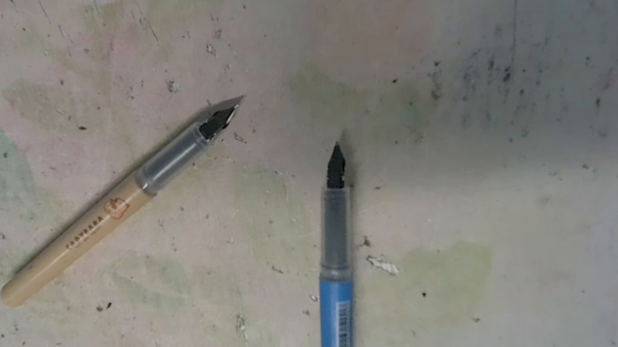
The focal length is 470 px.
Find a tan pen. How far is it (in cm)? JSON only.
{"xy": [116, 205], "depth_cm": 17.7}
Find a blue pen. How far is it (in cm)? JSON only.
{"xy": [335, 260], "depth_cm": 16.5}
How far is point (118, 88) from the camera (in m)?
0.184
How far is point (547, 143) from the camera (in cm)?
15.6
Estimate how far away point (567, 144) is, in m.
0.155
